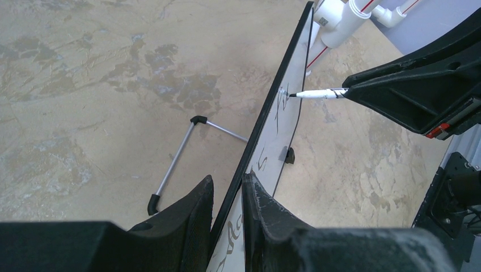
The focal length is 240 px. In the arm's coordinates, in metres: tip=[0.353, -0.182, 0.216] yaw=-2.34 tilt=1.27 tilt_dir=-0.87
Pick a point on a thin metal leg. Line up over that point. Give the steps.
Thin metal leg: at (209, 123)
Going straight down, the gripper lands at: (231, 178)
Gap right in the image ≈ 0.015 m (measured in the arm's xy plane; from this camera angle, the point appears left of the landing spot)
Gap up in the image ≈ 0.136 m
Image right, in the arm's axes = (cos(yaw), sin(yaw)) = (cos(-2.34), sin(-2.34)) = (-0.696, -0.718)
Image up, in the arm's axes = (-sin(yaw), cos(yaw)) = (0.718, -0.696)
Move = gap right × image right + gap up × image up = 0.015 × (-0.696, -0.718) + 0.136 × (0.718, -0.696) = (0.087, -0.105) m
New position = tip + move = (0.353, -0.182) + (0.087, -0.105) = (0.440, -0.287) m
Length of the move = √(0.087² + (-0.105)²) = 0.136 m
Lined up before the move (within 0.02 m)? 0.136 ≥ 0.02, so no
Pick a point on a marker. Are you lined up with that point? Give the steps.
Marker: at (328, 93)
Going straight down, the gripper lands at: (231, 178)
Gap right in the image ≈ 0.101 m
Gap up in the image ≈ 0.096 m
Image right, in the arm's axes = (cos(yaw), sin(yaw)) = (cos(-2.34), sin(-2.34)) = (-0.696, -0.718)
Image up, in the arm's axes = (-sin(yaw), cos(yaw)) = (0.718, -0.696)
Move = gap right × image right + gap up × image up = 0.101 × (-0.696, -0.718) + 0.096 × (0.718, -0.696) = (-0.001, -0.139) m
New position = tip + move = (0.353, -0.182) + (-0.001, -0.139) = (0.352, -0.321) m
Length of the move = √((-0.001)² + (-0.139)²) = 0.139 m
Lined up (within 0.02 m)? 0.139 ≥ 0.02, so no
